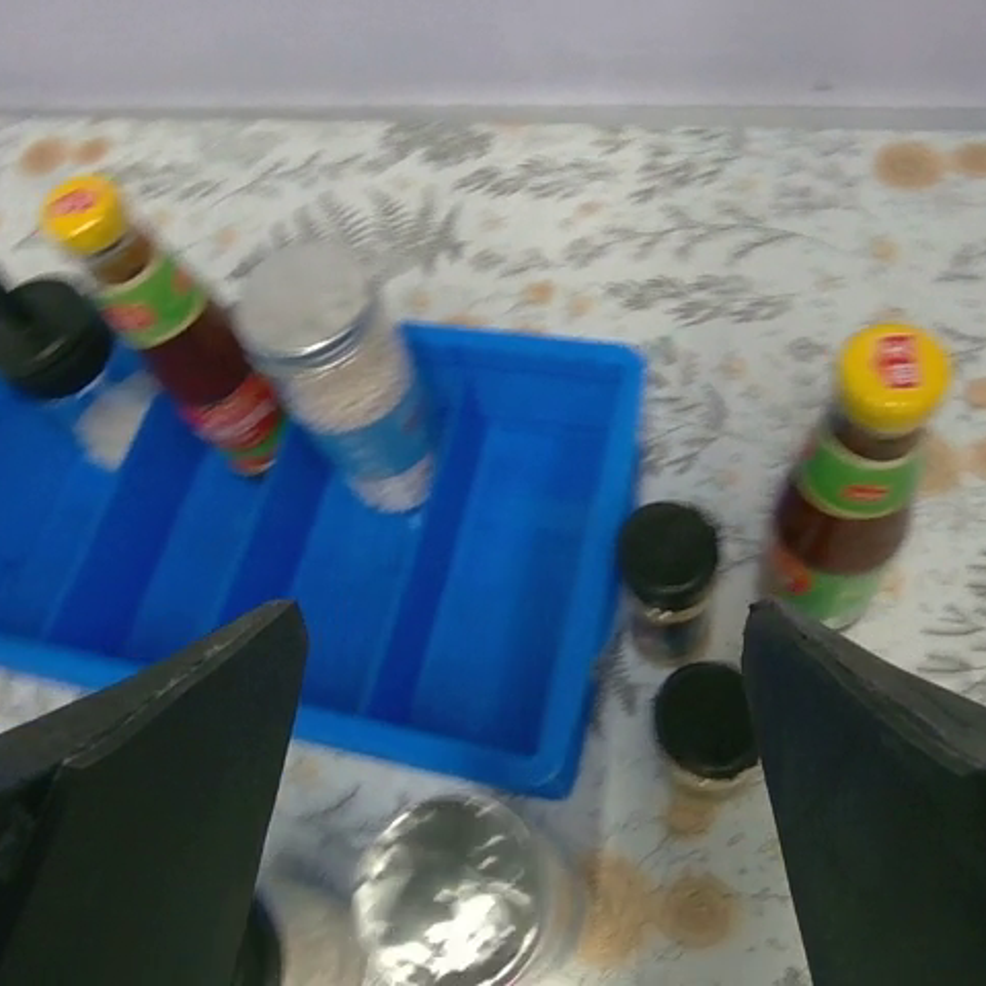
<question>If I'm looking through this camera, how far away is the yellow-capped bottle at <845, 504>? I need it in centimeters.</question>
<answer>30.6 cm.</answer>
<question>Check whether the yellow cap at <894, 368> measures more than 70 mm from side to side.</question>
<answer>No.</answer>
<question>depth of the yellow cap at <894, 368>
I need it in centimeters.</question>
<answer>26.2 cm.</answer>
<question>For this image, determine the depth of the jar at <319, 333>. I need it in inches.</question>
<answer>13.6 in.</answer>
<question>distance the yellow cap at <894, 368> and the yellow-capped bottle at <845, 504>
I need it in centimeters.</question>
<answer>6.0 cm.</answer>
